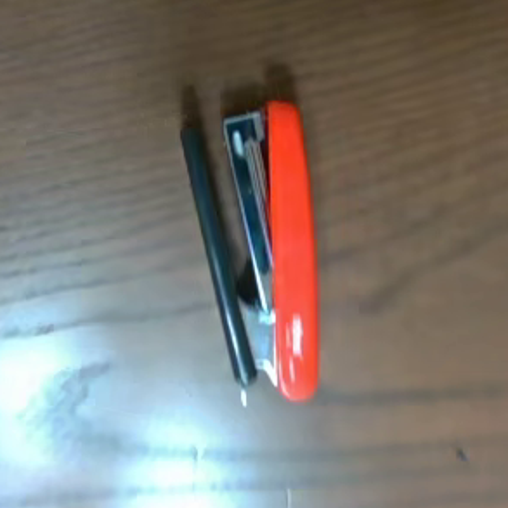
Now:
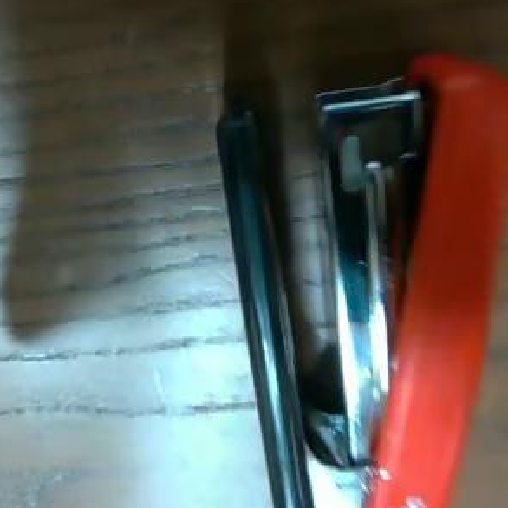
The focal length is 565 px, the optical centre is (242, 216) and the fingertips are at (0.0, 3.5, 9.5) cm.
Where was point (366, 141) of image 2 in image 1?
[243, 132]
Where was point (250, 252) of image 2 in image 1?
[198, 194]
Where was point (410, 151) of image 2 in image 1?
[262, 136]
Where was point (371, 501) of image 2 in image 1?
[275, 329]
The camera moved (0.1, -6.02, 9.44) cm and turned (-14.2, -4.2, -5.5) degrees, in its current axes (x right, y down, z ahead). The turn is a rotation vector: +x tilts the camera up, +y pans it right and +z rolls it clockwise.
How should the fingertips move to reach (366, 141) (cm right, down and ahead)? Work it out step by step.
Same point in image 1: (243, 132)
Lens distortion: small
With the camera's turn undone = (243, 132) rotated by (14.2, 4.2, 5.5) degrees = (302, -18)
Disparity in y = -18 - 141 = -159 px
Pixels from centre = -18 - 216 = -234 px
Depth = (focal length * move down - pixels from centre * move ahead) / disparity = (565 * (-6.02) - (-234) * 9.44) / (-159) = (-3401.3 - (-2208.96)) / (-159) = -1192.34 / (-159) = 7.5 cm
Right of the camera = (x - centre x) * depth / focal length = (366 - 242) * 7.5 / 565 = 1.6 cm
Down from the camera = (y - centre y) * depth / focal length = (141 - 216) * 7.5 / 565 = -1.0 cm
Offset = (right, down, depth) - fingertips = (1.6, -1.0, 7.5) - (0.0, 3.5, 9.5) = (1.6, -4.5, -2.0) cm
Would the fingertips close on that exact spot? no
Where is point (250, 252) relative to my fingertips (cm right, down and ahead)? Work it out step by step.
Same point in image 1: (198, 194)
Lens distortion: small
With the camera's turn undone = (198, 194) rotated by (14.2, 4.2, 5.5) degrees = (248, 47)
Disparity in y = 47 - 252 = -205 px
Pixels from centre = 47 - 216 = -169 px
Depth = (focal length * move down - pixels from centre * move ahead) / disparity = (565 * (-6.02) - (-169) * 9.44) / (-205) = (-3401.3 - (-1595.36)) / (-205) = -1805.94 / (-205) = 8.8 cm
Right of the camera = (x - centre x) * depth / focal length = (250 - 242) * 8.8 / 565 = 0.1 cm
Down from the camera = (y - centre y) * depth / focal length = (252 - 216) * 8.8 / 565 = 0.6 cm
Offset = (right, down, depth) - fingertips = (0.1, 0.6, 8.8) - (0.0, 3.5, 9.5) = (0.1, -2.9, -0.7) cm
Would the fingertips close on that exact spot? no
